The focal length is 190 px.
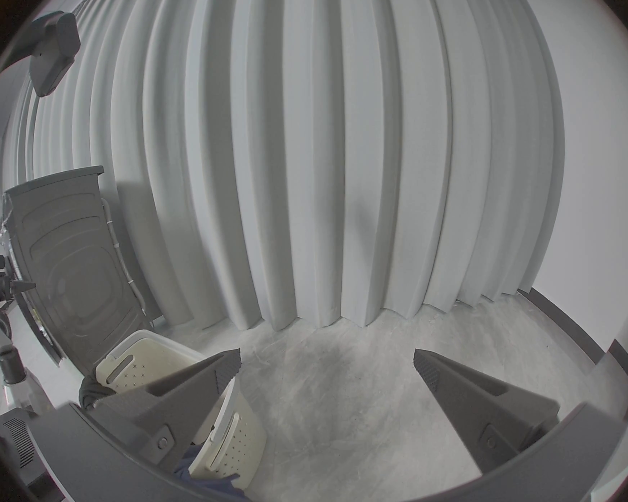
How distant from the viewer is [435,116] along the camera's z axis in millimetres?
493

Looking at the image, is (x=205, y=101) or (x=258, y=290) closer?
(x=205, y=101)

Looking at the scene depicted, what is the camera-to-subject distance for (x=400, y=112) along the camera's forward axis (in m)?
0.55

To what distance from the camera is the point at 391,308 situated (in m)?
0.87

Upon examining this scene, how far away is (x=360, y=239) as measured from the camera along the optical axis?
2.238 ft

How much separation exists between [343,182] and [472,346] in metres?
0.91

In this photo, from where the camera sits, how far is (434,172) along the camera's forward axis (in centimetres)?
56.9

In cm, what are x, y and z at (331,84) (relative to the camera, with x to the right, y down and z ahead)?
(4.8, -53.2, 48.1)

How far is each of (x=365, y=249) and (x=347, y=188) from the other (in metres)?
0.23

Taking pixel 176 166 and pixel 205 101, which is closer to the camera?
pixel 205 101

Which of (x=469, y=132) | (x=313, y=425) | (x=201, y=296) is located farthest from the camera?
(x=201, y=296)

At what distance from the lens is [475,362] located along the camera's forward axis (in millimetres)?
541

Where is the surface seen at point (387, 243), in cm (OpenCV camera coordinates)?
(28.4, -3.2, 70.1)

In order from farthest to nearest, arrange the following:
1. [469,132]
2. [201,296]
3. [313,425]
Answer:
[201,296] → [469,132] → [313,425]

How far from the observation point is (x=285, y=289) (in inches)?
30.76

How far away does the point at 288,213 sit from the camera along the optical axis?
2.270 feet

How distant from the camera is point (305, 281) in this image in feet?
2.51

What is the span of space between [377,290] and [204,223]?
75.3 cm

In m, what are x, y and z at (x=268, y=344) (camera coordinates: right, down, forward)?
(-0.206, 0.412, 0.766)

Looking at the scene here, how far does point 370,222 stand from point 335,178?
195 mm

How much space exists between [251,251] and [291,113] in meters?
0.52

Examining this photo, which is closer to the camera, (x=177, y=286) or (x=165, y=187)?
(x=165, y=187)

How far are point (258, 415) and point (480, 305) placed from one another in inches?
49.20
